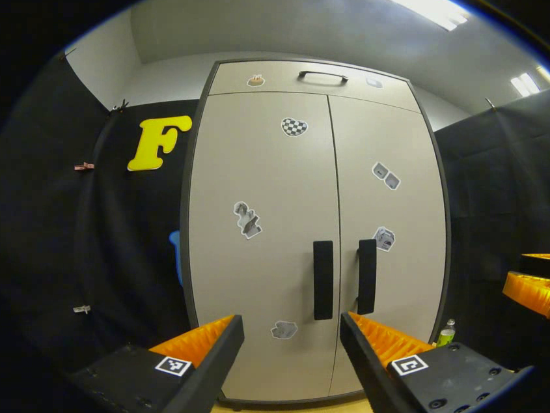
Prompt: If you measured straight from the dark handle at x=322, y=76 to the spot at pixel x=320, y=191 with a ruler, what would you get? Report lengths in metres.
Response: 0.309 m

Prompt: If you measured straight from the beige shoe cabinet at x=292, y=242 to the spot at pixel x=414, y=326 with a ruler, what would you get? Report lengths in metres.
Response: 0.325 m

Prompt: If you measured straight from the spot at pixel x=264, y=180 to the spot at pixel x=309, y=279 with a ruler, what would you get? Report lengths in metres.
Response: 0.192 m

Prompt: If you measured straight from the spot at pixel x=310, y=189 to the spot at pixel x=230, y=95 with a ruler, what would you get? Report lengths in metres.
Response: 0.274 m

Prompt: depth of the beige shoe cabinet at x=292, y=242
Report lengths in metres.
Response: 0.313 m

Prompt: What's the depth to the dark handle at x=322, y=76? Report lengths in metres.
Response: 0.371 m

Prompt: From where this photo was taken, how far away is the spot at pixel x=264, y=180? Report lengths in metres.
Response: 0.330 m

